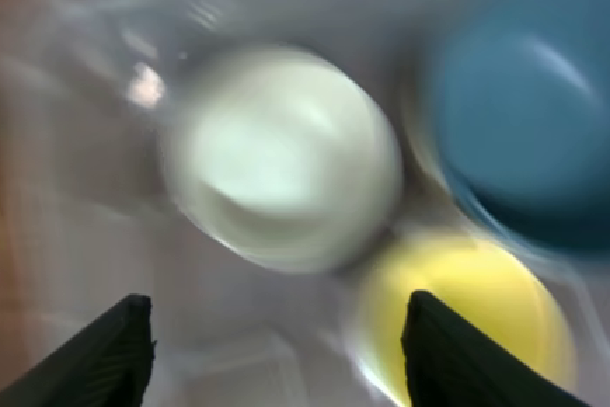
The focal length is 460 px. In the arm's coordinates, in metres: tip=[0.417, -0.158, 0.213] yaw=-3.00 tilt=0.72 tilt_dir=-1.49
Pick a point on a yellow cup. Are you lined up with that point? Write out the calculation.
Yellow cup: at (450, 264)
Going straight down, the gripper lands at: (247, 289)
Gap right in the image ≈ 0.090 m
Gap up in the image ≈ 0.013 m
Image right, in the arm's axes = (cos(yaw), sin(yaw)) = (cos(-3.00), sin(-3.00)) = (-0.990, -0.141)
Image up, in the arm's axes = (-sin(yaw), cos(yaw)) = (0.141, -0.990)
Move = gap right × image right + gap up × image up = 0.090 × (-0.990, -0.141) + 0.013 × (0.141, -0.990) = (-0.087, -0.026) m
Goal = tip + move = (0.417, -0.158) + (-0.087, -0.026) = (0.330, -0.184) m
Length of the move = √((-0.087)² + (-0.026)²) = 0.091 m
Lined up (within 0.02 m)? 0.091 ≥ 0.02, so no
